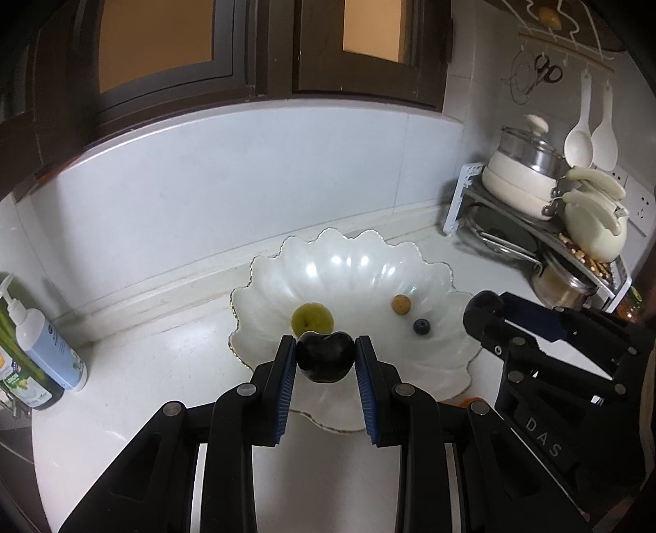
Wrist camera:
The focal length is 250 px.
The dark plum seen at <326, 358> and the point at <232, 274>: how much farther off is the second one?
A: 42.8 centimetres B: 24.3 centimetres C: 132.5 centimetres D: 75.3 centimetres
B

The point at <392, 488> and the point at <299, 273>: how much farther off is the second one?
A: 7.6 centimetres B: 5.0 centimetres C: 17.3 centimetres D: 11.5 centimetres
C

The point at <309, 362> and the point at <409, 331>: how much farther off is the second one?
A: 42.6 centimetres B: 20.3 centimetres C: 9.7 centimetres
B

The point at <477, 451> and the scalloped white bowl seen at <435, 271>: how much farther off is the second one?
A: 11.9 centimetres B: 18.3 centimetres C: 28.1 centimetres D: 43.1 centimetres
C

camera to the point at <195, 270> distance pls
A: 23.0 centimetres B: 45.9 centimetres C: 32.5 centimetres D: 16.2 centimetres
C

Can you measure the dark plum seen at <326, 358> to the scalloped white bowl seen at <435, 271>?
A: 14.5 centimetres B: 27.0 centimetres
B

